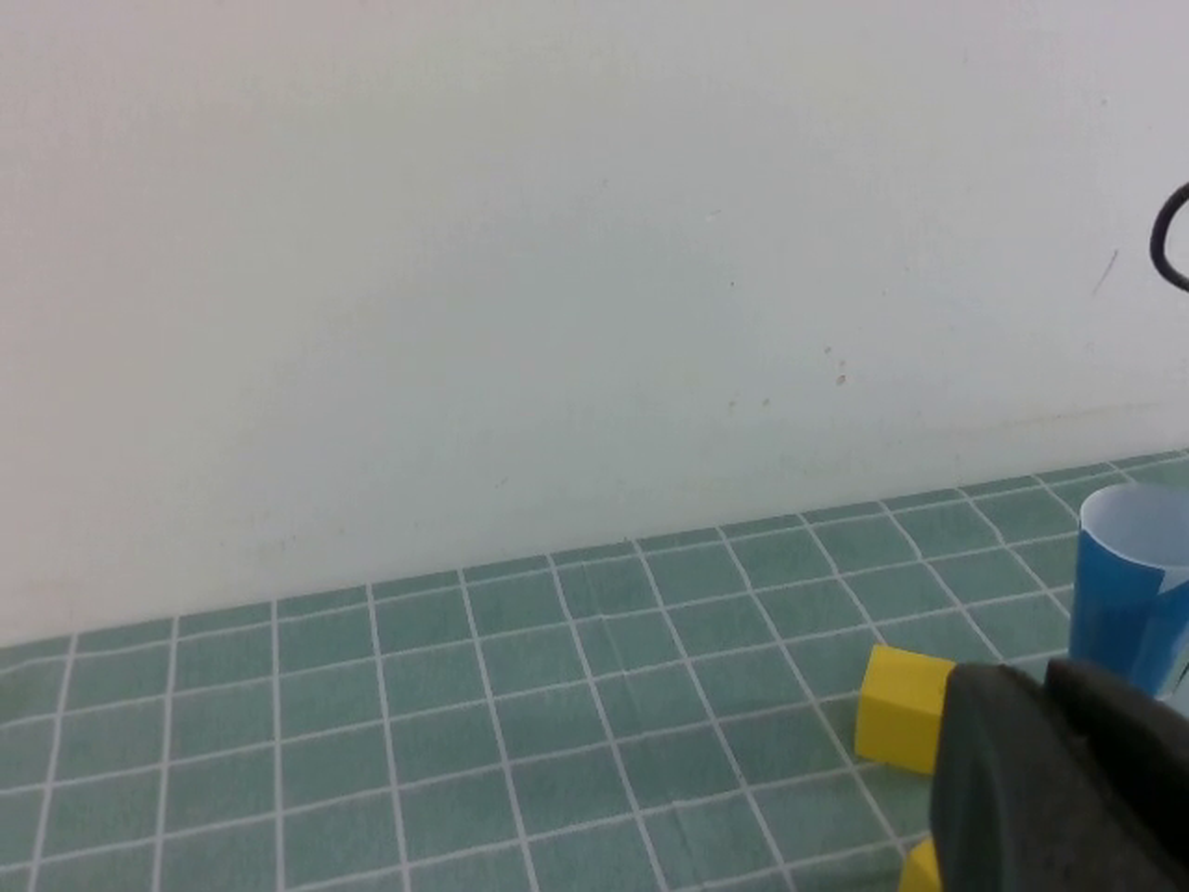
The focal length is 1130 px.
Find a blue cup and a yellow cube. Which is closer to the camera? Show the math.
Blue cup: at (1134, 595), depth ≈ 43.7 cm
Yellow cube: at (905, 707), depth ≈ 51.2 cm
Depths: 43.7 < 51.2
Closer: blue cup
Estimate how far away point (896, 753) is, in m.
0.53
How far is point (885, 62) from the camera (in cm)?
57.6
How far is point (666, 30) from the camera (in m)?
0.54
